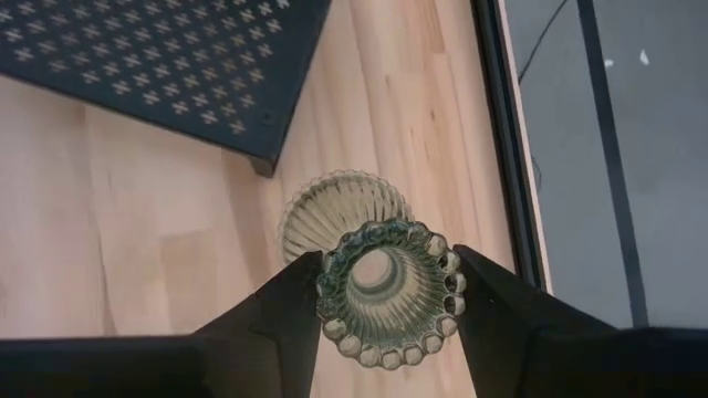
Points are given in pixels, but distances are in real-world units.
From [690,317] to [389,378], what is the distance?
169.0 cm

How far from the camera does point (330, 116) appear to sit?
35.1cm

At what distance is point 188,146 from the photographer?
326 millimetres

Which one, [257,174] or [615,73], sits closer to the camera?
[257,174]

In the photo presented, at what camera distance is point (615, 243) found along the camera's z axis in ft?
4.454

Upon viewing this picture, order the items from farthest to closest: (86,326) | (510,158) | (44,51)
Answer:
1. (510,158)
2. (86,326)
3. (44,51)

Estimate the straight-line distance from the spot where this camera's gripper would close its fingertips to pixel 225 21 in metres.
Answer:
0.175

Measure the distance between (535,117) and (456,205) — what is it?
1.160m

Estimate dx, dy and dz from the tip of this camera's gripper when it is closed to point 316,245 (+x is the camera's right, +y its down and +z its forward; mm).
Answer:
(-22, -4, 8)

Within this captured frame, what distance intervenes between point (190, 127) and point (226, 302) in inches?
7.29

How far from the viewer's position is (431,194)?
0.365 m

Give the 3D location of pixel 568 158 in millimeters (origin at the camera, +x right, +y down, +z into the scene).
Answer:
(818, -162, 1340)

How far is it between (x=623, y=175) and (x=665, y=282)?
451 millimetres

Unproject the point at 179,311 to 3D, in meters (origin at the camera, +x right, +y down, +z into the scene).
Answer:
(-0.152, 0.097, 0.318)

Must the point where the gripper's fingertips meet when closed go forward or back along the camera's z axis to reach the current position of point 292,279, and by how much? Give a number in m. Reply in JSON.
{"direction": "back", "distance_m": 0.029}

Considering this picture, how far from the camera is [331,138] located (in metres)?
0.350

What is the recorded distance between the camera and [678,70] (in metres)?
1.457

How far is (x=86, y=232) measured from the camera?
0.308 m

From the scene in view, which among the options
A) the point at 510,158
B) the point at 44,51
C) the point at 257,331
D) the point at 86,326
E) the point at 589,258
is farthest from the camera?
the point at 589,258

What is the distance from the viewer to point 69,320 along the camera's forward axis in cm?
30.2

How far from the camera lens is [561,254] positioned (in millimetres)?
1311

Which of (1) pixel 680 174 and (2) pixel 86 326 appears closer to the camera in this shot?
(2) pixel 86 326

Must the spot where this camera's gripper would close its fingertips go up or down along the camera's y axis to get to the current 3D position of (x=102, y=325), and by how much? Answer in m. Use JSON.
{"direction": "down", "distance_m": 0.088}

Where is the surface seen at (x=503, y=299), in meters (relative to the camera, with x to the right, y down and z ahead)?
(0.031, 0.020, 0.072)

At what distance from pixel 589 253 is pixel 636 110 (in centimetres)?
61.5

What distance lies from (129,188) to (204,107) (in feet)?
0.551

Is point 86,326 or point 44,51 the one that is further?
point 86,326
